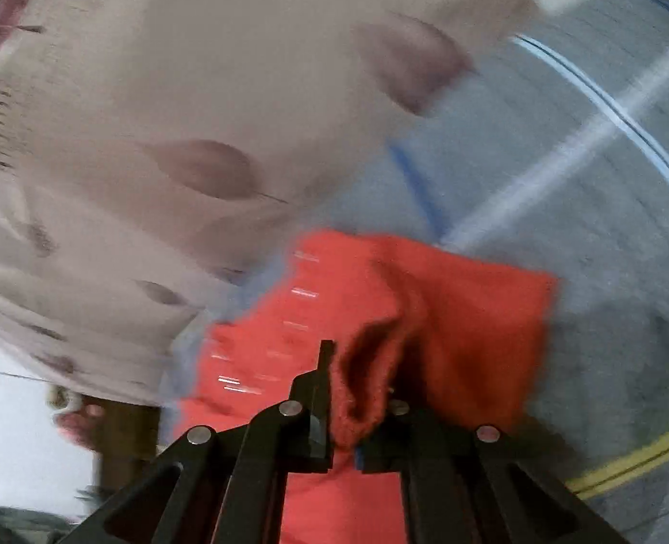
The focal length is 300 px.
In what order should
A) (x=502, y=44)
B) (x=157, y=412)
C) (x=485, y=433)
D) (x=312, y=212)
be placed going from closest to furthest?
(x=485, y=433) → (x=502, y=44) → (x=312, y=212) → (x=157, y=412)

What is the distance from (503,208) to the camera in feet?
0.34

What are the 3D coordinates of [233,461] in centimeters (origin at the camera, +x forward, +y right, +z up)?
(6.6, -2.8, -5.2)

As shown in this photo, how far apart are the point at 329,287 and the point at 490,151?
0.11 m

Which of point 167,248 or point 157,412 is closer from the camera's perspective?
point 167,248

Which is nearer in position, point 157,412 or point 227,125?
point 227,125

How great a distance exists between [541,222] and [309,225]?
17.3cm

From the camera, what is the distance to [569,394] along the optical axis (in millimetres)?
63

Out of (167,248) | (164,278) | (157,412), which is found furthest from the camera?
(157,412)

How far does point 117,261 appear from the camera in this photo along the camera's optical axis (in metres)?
0.30

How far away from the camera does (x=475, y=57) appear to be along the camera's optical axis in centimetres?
12.3

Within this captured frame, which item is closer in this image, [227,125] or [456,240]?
[456,240]

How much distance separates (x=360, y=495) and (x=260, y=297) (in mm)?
193

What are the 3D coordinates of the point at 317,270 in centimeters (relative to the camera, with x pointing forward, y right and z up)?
(18.3, -1.1, 0.1)

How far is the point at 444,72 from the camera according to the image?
135 mm

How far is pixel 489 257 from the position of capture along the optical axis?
10.5 centimetres

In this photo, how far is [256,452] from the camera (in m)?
0.06

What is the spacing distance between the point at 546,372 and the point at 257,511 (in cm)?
9.1

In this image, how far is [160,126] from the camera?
14.4 centimetres

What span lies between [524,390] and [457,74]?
0.548 ft

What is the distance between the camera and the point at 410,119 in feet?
0.54

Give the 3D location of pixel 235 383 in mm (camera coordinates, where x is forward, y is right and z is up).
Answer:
(250, -92, -103)

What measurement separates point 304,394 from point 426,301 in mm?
58
